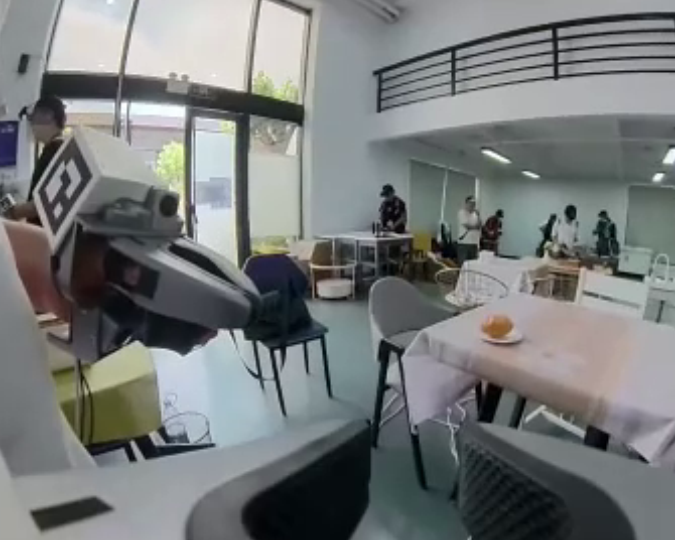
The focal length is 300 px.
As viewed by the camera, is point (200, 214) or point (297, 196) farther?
point (297, 196)

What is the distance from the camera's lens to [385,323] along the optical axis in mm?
1311

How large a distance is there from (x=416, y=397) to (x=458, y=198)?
6.536 meters

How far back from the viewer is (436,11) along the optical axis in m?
3.993

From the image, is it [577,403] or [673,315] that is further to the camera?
[673,315]

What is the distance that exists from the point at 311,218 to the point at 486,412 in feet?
14.236

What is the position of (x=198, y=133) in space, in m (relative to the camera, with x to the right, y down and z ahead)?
(-1.934, -1.801, 3.965)

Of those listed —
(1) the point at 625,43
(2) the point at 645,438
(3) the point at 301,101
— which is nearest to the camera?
(2) the point at 645,438

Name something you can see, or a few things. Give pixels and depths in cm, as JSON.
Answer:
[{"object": "food", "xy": [498, 327], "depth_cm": 75.0}]

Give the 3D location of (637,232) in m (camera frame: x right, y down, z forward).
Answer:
(6.708, -0.929, 4.761)

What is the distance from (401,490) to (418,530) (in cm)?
20.4

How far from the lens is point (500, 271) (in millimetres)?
2301

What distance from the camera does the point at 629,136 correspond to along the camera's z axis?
9.488 feet

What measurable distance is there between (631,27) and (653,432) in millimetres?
4518

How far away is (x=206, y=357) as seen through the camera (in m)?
2.459

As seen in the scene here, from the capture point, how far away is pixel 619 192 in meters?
4.608

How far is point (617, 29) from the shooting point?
6.756 feet

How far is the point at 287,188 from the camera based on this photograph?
491.6cm
